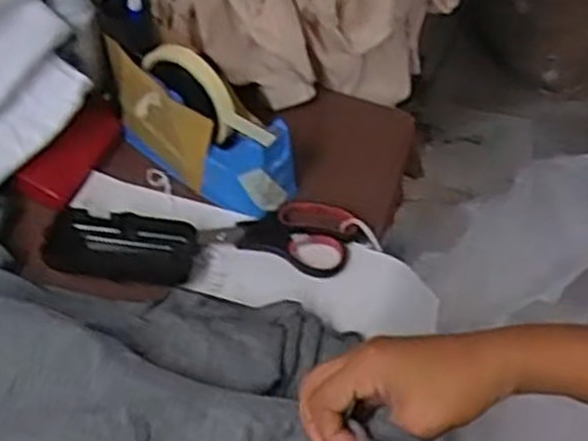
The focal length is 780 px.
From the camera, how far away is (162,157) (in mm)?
666

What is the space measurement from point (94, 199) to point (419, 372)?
324 millimetres

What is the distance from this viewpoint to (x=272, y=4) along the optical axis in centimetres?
65.3

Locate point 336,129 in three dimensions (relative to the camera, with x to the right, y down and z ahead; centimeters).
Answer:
(3.9, -8.3, 71.1)

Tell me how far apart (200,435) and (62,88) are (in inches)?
11.81

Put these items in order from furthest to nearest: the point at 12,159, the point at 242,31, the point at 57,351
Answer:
the point at 242,31, the point at 12,159, the point at 57,351

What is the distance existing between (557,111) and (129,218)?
1.456m

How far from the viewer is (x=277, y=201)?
2.081 feet

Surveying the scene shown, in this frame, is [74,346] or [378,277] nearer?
[74,346]

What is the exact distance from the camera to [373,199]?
2.221 ft

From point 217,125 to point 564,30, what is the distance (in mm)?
1366

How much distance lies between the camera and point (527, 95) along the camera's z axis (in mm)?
1848

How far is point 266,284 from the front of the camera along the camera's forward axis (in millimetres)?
597

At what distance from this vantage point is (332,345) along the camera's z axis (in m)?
0.551

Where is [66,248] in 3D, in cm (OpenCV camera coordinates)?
(-17.1, 2.1, 59.0)

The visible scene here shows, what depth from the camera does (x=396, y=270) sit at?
0.618 metres

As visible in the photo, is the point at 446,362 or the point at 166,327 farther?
the point at 166,327

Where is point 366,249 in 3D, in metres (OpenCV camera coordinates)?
(0.058, 0.023, 0.619)

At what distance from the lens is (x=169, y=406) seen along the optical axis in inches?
18.84

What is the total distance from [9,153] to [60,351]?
18.8cm

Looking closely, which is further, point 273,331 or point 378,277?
point 378,277

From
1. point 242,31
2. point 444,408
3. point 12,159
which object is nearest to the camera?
point 444,408

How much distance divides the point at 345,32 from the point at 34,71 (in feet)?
0.833
